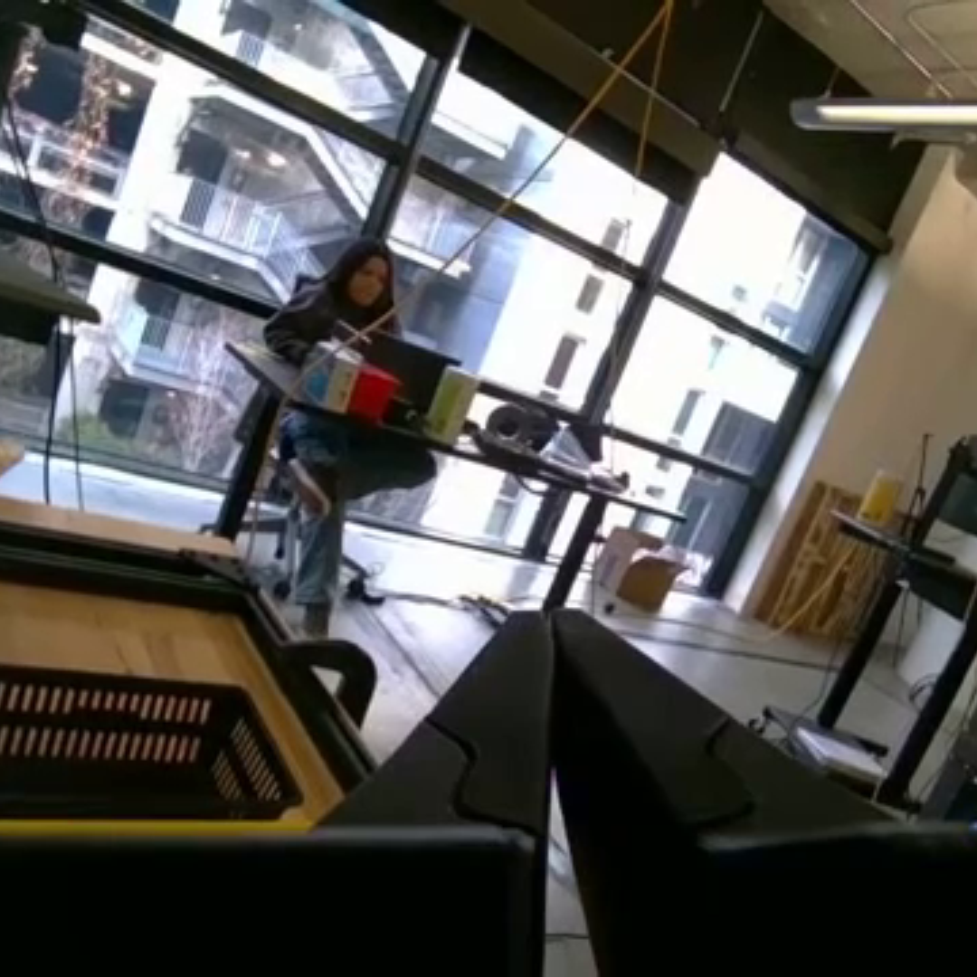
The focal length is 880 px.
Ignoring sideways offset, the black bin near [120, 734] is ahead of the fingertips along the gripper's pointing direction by 0.312 meters.
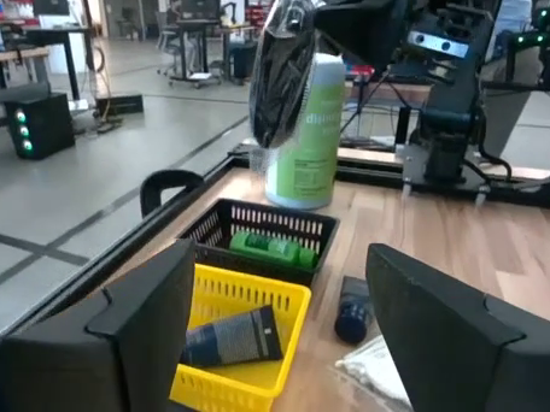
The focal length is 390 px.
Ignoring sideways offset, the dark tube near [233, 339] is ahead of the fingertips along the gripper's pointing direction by 0.167 meters.
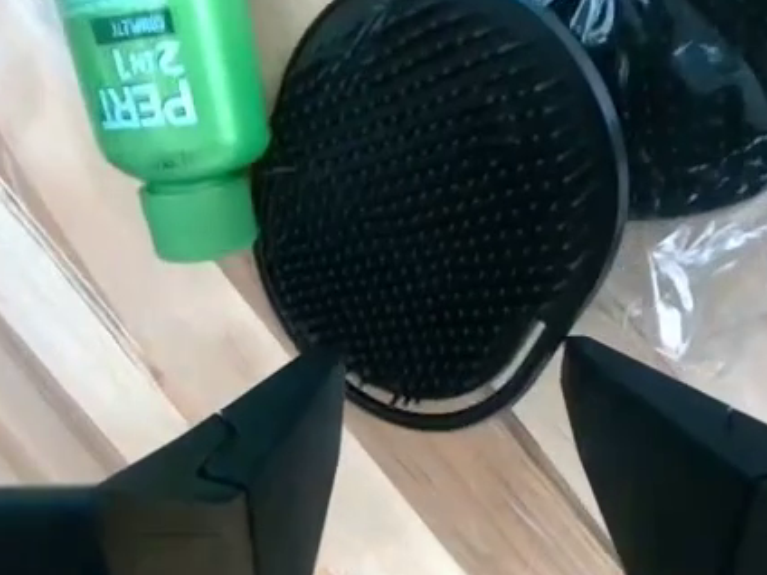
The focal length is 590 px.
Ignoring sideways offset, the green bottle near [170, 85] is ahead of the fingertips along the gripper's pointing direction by 0.013 meters.
